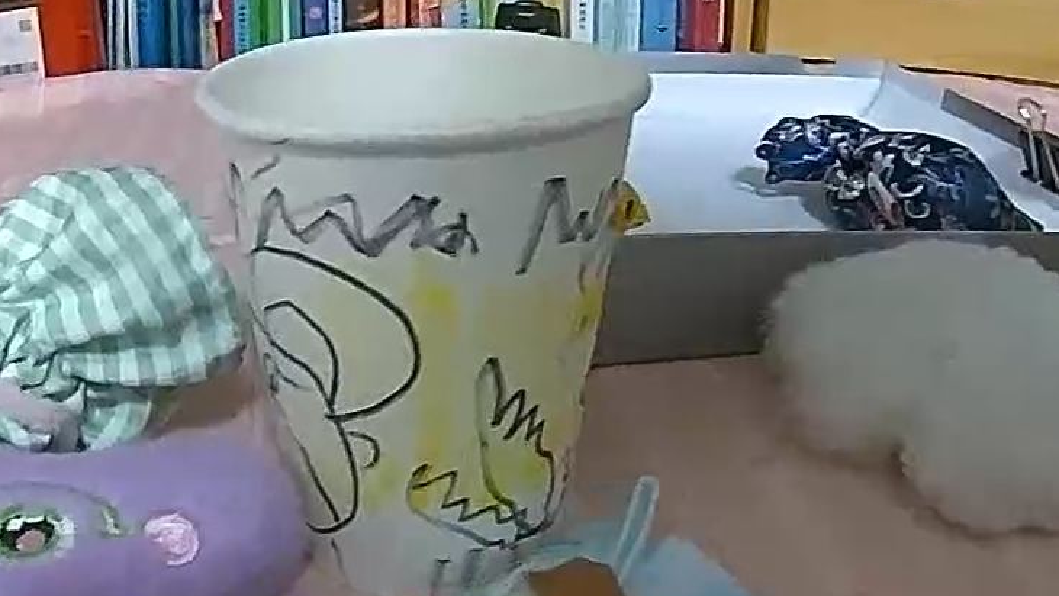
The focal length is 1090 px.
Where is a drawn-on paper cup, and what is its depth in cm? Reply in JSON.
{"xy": [425, 303], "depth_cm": 15.6}
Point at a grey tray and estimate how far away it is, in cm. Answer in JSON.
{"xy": [701, 274], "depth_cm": 25.5}
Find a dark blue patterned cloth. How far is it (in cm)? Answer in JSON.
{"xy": [904, 173], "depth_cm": 31.9}
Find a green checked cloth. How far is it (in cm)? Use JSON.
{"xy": [63, 332], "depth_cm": 18.6}
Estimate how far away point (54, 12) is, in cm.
51.1
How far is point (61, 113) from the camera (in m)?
0.486
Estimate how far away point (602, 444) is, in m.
0.235
